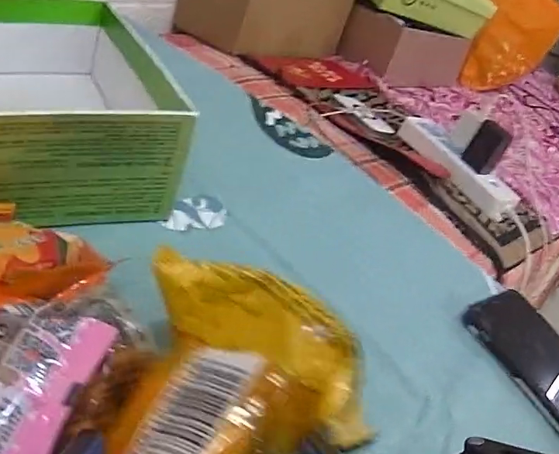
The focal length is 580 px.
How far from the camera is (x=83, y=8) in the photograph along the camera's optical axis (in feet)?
1.369

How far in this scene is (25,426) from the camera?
143 mm

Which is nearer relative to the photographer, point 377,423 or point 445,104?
point 377,423

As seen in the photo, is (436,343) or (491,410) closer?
(491,410)

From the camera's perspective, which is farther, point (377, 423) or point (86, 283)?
point (377, 423)

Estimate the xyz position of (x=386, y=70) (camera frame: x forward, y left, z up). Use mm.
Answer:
(976, -190, 275)

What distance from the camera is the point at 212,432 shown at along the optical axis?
5.83 inches

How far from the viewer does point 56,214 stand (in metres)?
0.288

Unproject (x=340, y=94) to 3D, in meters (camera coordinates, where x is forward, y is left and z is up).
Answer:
(0.862, -0.095, 0.203)

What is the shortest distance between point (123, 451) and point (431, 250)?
0.305 metres

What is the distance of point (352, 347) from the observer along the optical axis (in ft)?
0.691

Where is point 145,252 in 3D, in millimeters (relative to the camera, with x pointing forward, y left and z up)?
(300, 71, -13)

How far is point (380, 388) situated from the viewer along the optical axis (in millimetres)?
279

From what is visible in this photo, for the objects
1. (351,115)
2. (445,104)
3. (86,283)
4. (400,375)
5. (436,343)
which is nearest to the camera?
(86,283)

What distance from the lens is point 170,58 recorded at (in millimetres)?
543

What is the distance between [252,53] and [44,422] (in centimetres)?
78.1

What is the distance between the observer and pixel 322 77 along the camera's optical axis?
881 millimetres

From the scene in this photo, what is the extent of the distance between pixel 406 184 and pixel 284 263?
1.261ft

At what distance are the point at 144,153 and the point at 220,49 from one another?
1.975ft

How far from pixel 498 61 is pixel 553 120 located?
25.8 centimetres

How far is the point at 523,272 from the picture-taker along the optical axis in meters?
0.706

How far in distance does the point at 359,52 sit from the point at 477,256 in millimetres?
504

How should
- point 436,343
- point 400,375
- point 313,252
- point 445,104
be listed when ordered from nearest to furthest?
1. point 400,375
2. point 436,343
3. point 313,252
4. point 445,104
